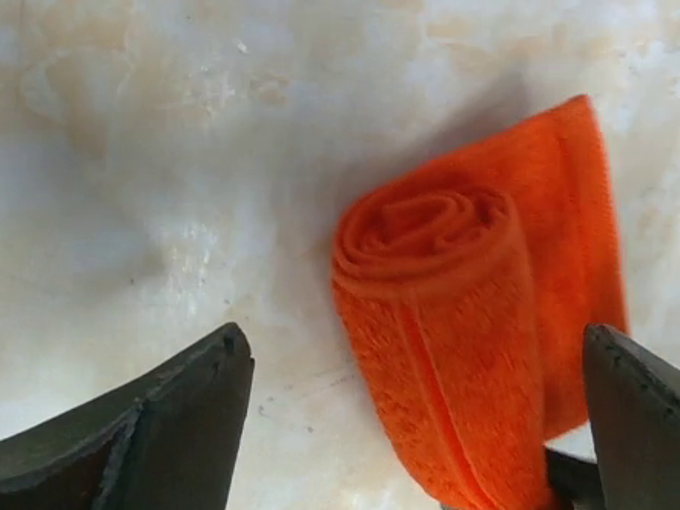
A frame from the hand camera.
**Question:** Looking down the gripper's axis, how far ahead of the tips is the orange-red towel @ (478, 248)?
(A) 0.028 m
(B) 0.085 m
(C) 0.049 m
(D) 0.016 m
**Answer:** (A) 0.028 m

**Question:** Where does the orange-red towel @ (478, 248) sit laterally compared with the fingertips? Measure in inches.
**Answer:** right: 0.6 in

